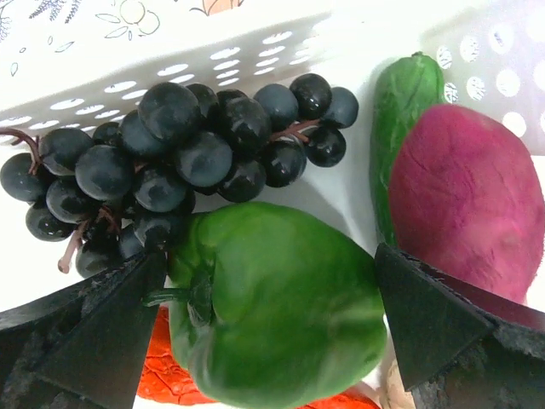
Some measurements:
(1) How far left or right of the fingertips is the green pepper?
Solution: Probably 0.004 m right.
(2) Is the separation between the basket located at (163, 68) and the tool tip below 0.03 m? True or false?
Solution: false
(3) In the approach direction, what's the distance between the fingertips and the cucumber?
Solution: Still 0.049 m.
